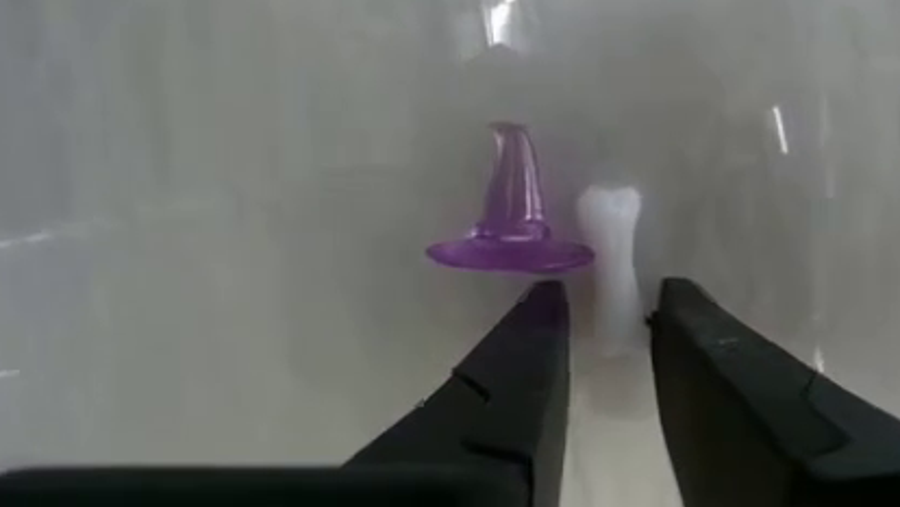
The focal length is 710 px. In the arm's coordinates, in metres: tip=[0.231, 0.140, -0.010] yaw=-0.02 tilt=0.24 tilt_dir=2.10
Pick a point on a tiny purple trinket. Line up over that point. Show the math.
Tiny purple trinket: at (507, 242)
Spot straight below the gripper: (627, 326)
Gap right in the image ~ -0.017 m
Gap up in the image ~ 0.014 m
Image right, in the arm's axes = (cos(yaw), sin(yaw)) = (cos(-0.02), sin(-0.02)) = (1.000, -0.020)
Image up, in the arm's axes = (-sin(yaw), cos(yaw)) = (0.020, 1.000)
Move = gap right * image right + gap up * image up = -0.017 * (1.000, -0.020) + 0.014 * (0.020, 1.000) = (-0.017, 0.014) m
Target = tip + move = (0.231, 0.140) + (-0.017, 0.014) = (0.214, 0.154) m
Length of the move = sqrt((-0.017)**2 + 0.014**2) = 0.022 m
Lined up before the move (within 0.02 m)? 0.022 >= 0.02, so no
